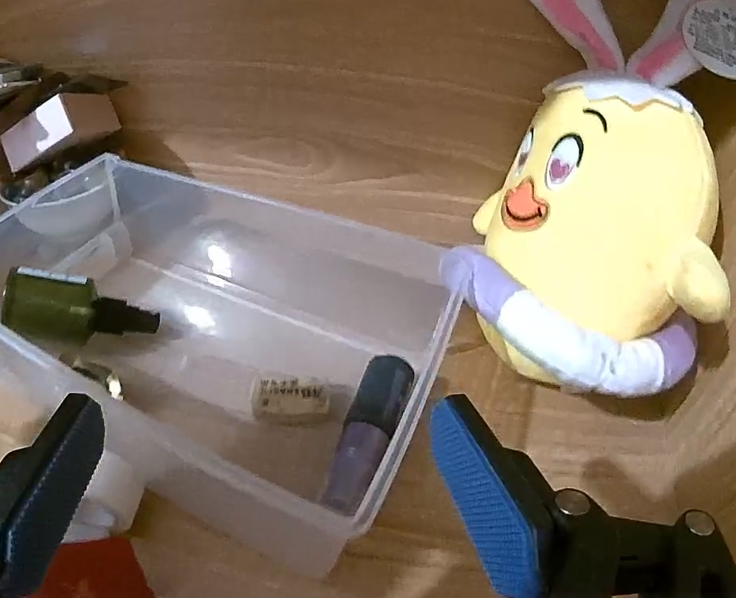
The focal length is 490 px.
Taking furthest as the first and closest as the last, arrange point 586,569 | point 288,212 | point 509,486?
point 288,212 > point 509,486 > point 586,569

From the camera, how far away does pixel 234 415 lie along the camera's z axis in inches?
9.71

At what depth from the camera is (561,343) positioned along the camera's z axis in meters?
0.209

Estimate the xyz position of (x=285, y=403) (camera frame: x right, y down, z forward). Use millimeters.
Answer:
(-40, 53, 241)

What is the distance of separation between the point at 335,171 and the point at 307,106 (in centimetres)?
5.5

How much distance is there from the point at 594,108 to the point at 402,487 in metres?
0.209

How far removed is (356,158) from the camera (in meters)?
0.359

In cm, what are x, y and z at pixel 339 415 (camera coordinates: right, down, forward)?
(-1.4, 6.2, 25.6)

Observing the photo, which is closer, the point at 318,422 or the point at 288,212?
the point at 318,422

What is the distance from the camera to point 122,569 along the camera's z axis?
14.5 cm

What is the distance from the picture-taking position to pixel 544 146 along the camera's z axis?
9.43 inches

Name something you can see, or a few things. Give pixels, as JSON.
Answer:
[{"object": "clear bin", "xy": [145, 423]}]

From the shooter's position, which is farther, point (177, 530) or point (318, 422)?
point (318, 422)

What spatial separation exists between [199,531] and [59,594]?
71mm

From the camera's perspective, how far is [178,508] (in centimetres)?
20.0

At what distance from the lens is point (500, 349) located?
27.4cm

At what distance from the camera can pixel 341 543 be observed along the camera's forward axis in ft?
0.500

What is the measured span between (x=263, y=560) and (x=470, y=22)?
332mm
